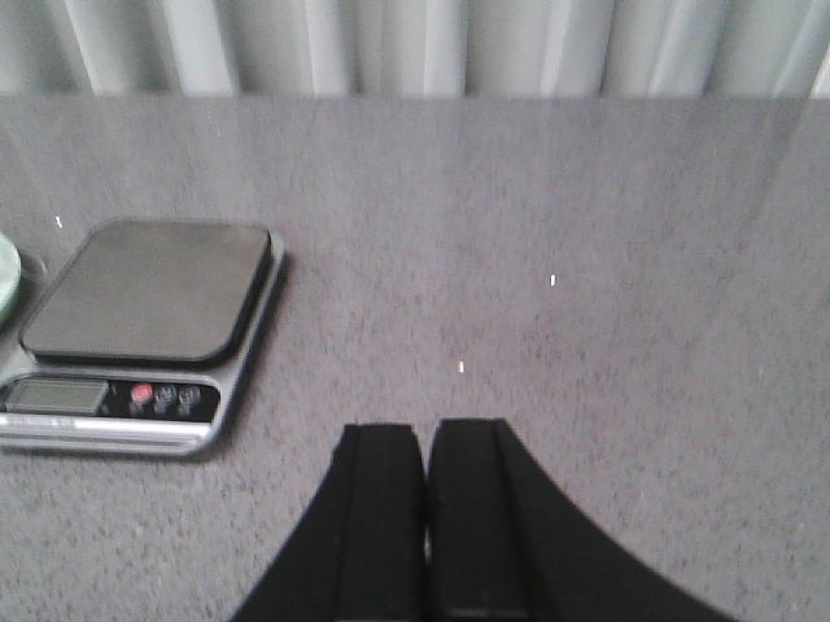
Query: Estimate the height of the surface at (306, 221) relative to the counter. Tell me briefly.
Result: It's 0.0cm up.
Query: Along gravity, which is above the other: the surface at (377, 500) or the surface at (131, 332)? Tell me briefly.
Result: It's the surface at (377, 500).
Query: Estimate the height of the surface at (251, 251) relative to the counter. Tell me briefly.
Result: It's 3.7cm up.
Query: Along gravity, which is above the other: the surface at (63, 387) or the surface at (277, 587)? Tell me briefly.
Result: It's the surface at (277, 587).
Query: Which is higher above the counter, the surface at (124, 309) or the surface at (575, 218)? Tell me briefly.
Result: It's the surface at (124, 309).
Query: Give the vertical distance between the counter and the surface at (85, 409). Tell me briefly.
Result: It's 2.1cm up.
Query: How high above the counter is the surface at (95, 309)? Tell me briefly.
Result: It's 3.5cm up.
